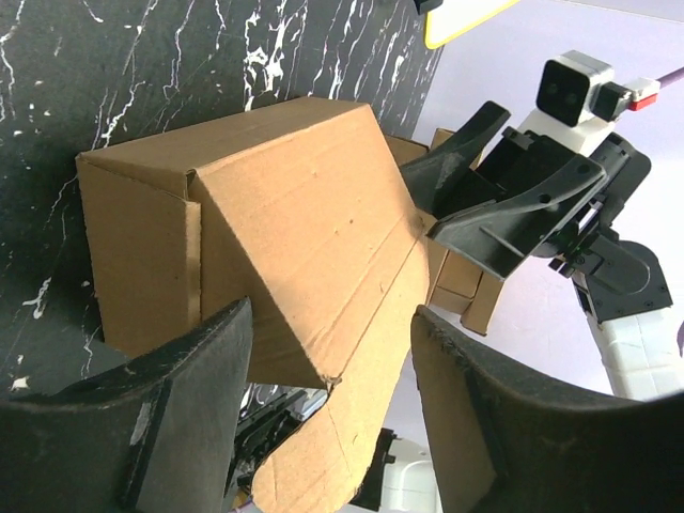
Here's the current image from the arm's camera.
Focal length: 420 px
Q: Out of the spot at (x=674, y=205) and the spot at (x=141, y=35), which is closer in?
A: spot at (x=141, y=35)
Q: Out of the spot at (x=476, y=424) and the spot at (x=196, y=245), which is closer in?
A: spot at (x=476, y=424)
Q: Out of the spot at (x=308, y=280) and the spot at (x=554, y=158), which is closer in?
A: spot at (x=308, y=280)
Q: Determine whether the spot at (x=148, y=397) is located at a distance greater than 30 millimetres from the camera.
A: Yes
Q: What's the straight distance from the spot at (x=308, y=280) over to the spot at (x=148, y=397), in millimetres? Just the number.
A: 100
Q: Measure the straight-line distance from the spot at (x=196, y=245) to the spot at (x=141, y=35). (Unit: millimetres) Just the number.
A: 84
